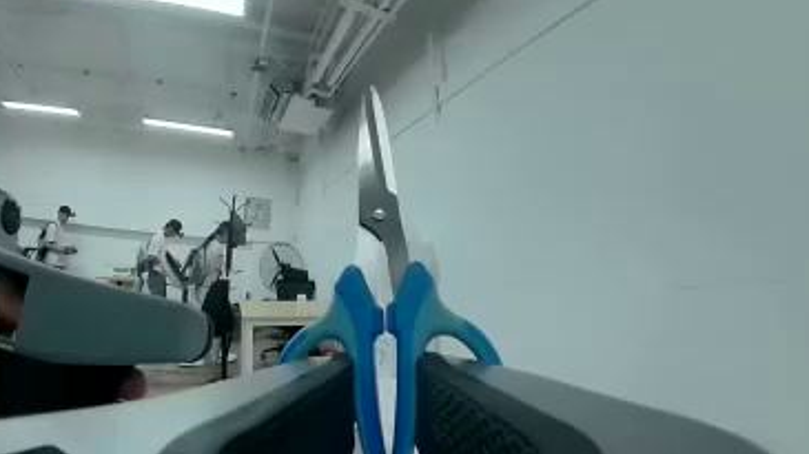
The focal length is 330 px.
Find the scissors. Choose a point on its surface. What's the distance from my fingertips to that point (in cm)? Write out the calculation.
Where the fingertips would meet: pixel (364, 349), depth ~ 10.7 cm
Scissors: pixel (415, 315), depth ~ 10.5 cm
Ahead = object depth - fingertip depth = 10.5 - 10.7 = -0.2 cm
Right of the fingertips ~ 1.7 cm
Down from the fingertips ~ -1.3 cm
Total distance = sqrt(ahead**2 + right**2 + down**2) = sqrt((-0.2)**2 + 1.7**2 + (-1.3)**2) = 2.1 cm
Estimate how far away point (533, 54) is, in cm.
141.2
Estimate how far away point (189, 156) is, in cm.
507.0
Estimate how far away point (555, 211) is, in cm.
124.7
